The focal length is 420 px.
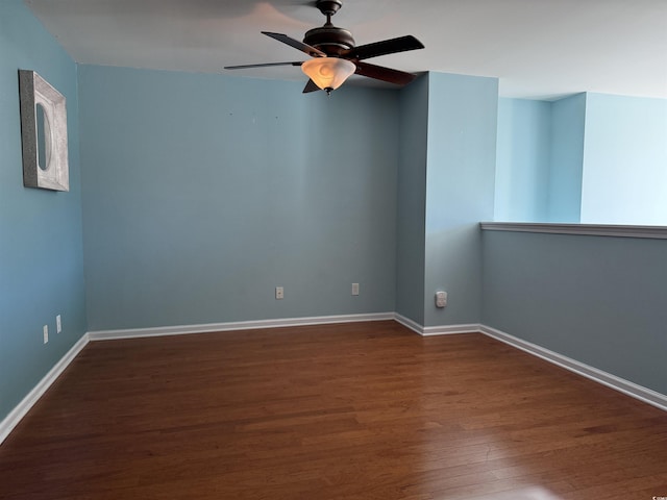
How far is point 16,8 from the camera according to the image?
2299 millimetres

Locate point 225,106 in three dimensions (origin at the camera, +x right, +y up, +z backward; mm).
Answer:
(-967, 1285, -3748)

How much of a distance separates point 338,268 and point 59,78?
272cm

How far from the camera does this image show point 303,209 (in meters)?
4.02

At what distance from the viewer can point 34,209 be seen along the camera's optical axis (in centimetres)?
251

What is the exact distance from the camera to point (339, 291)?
4172 mm

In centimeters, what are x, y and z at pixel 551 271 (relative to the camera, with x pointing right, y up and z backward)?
(164, -16, -315)

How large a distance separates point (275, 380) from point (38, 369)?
1.42 meters

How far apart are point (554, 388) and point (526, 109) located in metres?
3.14

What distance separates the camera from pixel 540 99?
4.52m

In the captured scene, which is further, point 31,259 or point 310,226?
point 310,226

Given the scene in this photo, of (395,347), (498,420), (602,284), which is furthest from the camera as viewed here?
(395,347)

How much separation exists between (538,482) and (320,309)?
2656 mm

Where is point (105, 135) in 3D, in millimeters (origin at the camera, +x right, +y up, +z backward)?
(-1920, 962, -3525)

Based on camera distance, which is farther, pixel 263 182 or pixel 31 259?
pixel 263 182

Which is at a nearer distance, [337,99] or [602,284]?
[602,284]

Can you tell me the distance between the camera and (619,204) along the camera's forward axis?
4.48m

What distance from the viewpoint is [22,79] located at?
2330mm

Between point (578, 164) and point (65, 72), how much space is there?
4759mm

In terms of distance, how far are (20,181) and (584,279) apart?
11.6 ft

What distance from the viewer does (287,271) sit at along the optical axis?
13.2ft

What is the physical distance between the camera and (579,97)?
430 cm

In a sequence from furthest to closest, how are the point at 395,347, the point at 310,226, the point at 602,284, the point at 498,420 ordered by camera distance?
the point at 310,226
the point at 395,347
the point at 602,284
the point at 498,420
